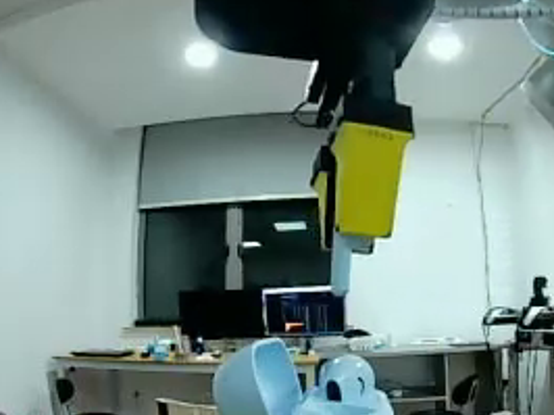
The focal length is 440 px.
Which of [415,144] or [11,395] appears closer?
[11,395]

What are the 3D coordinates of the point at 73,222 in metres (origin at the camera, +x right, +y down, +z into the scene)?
(-1.445, 0.054, 2.886)

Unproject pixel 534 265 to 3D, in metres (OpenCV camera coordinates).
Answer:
(1.789, 0.360, 2.672)

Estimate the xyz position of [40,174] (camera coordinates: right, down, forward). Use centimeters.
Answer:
(-152.3, -26.8, 253.7)

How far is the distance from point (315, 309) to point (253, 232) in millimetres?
808

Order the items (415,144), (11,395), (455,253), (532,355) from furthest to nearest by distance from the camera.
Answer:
(415,144)
(455,253)
(532,355)
(11,395)

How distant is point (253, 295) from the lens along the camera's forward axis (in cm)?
283.5

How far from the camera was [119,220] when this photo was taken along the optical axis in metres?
3.309

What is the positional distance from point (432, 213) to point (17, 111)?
2.861 meters

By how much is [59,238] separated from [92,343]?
80.5 centimetres

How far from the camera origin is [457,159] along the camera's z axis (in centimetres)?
309.4

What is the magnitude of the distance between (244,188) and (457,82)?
5.526 feet

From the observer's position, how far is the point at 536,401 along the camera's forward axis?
6.730 ft

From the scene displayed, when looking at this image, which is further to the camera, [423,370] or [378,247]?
[378,247]

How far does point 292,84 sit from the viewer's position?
285.1cm

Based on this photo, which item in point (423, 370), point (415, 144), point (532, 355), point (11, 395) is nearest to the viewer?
point (11, 395)

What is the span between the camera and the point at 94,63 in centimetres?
246.1

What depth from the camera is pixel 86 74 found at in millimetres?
2559

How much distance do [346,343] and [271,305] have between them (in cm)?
54.5

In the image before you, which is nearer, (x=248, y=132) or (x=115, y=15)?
(x=115, y=15)

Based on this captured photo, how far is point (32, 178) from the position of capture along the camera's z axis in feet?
8.026

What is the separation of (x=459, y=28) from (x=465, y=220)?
4.736 feet

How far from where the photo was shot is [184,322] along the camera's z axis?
9.211ft
